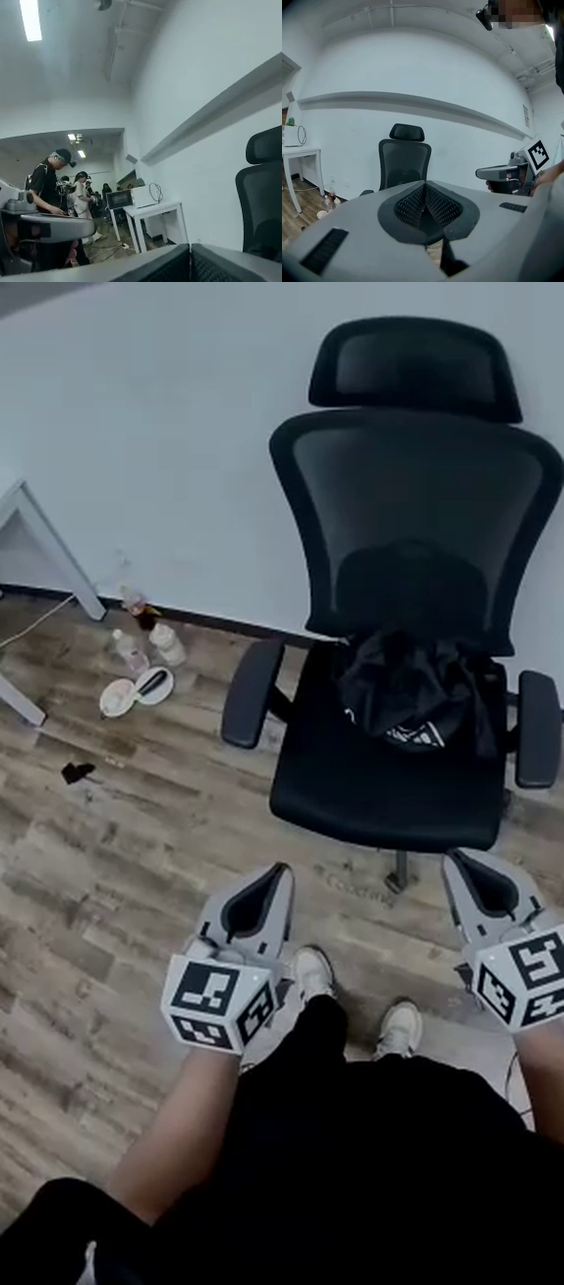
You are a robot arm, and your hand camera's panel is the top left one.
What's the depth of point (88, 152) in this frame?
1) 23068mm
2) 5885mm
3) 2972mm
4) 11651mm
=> 2
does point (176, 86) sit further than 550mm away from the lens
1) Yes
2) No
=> 1
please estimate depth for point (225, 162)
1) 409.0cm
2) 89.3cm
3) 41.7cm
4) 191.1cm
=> 2
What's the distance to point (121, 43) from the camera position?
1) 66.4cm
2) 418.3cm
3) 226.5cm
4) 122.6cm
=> 3
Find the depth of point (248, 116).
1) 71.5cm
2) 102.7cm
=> 1
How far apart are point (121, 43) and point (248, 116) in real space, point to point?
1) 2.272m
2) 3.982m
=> 1
